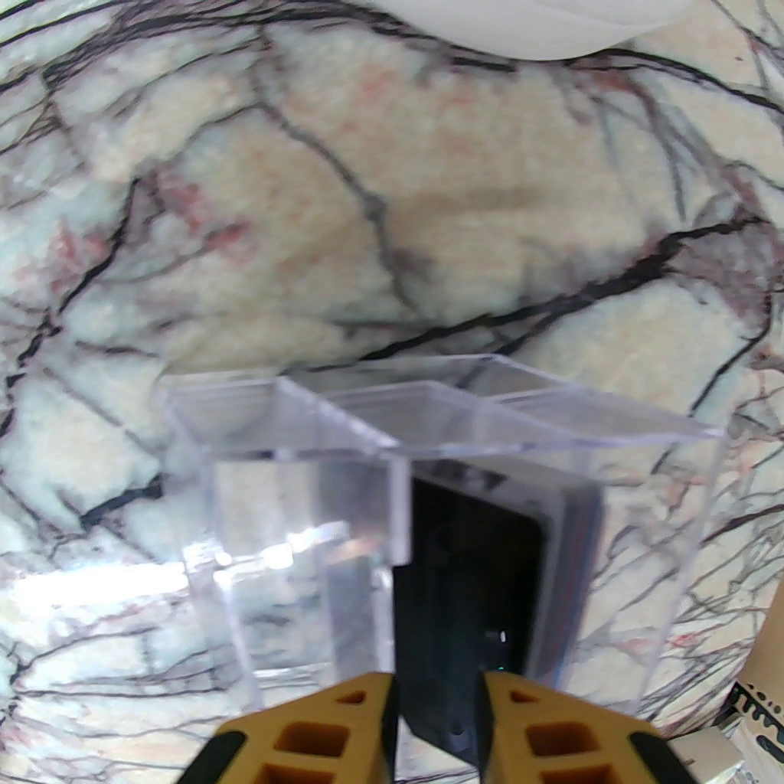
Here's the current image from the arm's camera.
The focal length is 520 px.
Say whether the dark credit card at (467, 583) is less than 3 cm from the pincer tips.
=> Yes.
